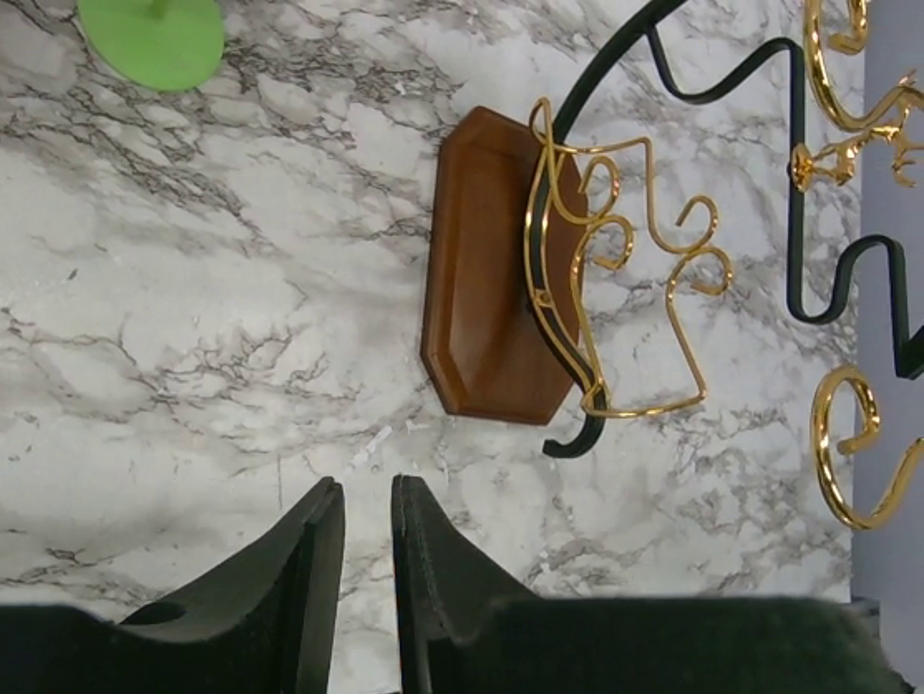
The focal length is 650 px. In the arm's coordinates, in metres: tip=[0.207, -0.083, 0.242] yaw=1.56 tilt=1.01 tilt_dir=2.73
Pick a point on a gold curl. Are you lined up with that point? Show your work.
Gold curl: at (848, 374)
Going straight down, the gripper lands at: (154, 450)
Offset right in the image ≈ 0.138 m
Offset up in the image ≈ 0.027 m
Image right, in the arm's axes = (cos(yaw), sin(yaw)) = (cos(1.56), sin(1.56)) = (0.011, 1.000)
Image up, in the arm's axes = (-sin(yaw), cos(yaw)) = (-1.000, 0.011)
Move = offset right × image right + offset up × image up = 0.138 × (0.011, 1.000) + 0.027 × (-1.000, 0.011) = (-0.025, 0.138) m
New position = tip + move = (0.207, -0.083) + (-0.025, 0.138) = (0.182, 0.055) m
Distance to move = √((-0.025)² + 0.138²) = 0.140 m
Lined up (within 0.02 m)? 0.140 ≥ 0.02, so no
